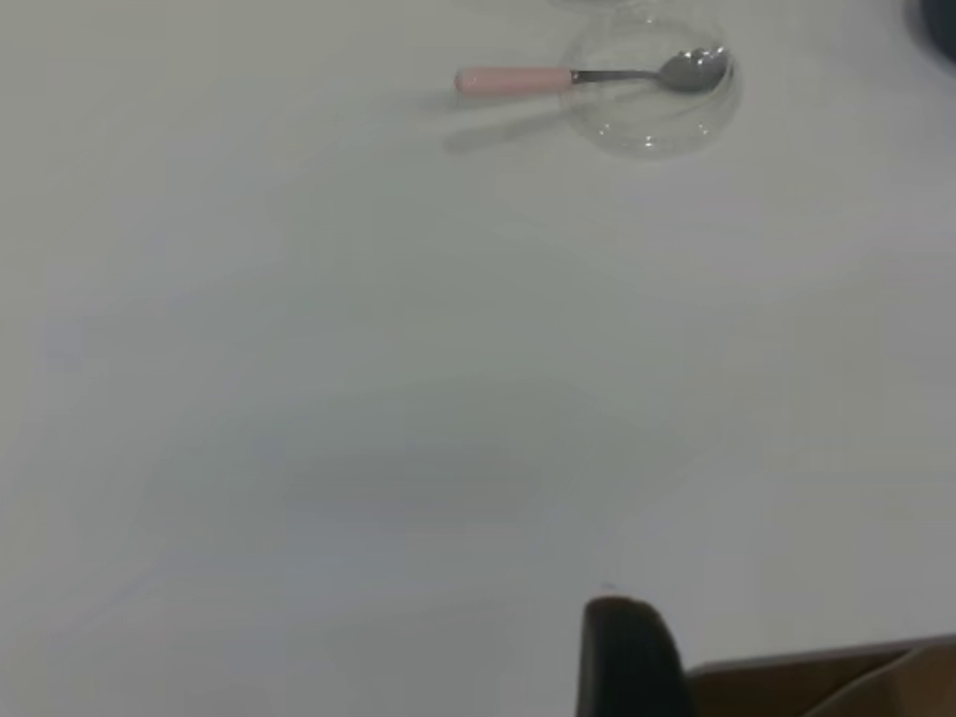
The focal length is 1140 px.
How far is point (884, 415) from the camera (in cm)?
50.4
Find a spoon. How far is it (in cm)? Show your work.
Position in the image: (697, 70)
Endpoints: (458, 90), (726, 68)
Size in pixels = sqrt((726 - 458)**2 + (90 - 68)**2) = 269 px
Physical size ~ 13.4 cm
Depth = focal length * physical size / size in pixels = 1140 * 13.4 / 269 = 56.8 cm
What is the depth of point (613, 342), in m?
0.524
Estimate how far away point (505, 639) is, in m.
0.473
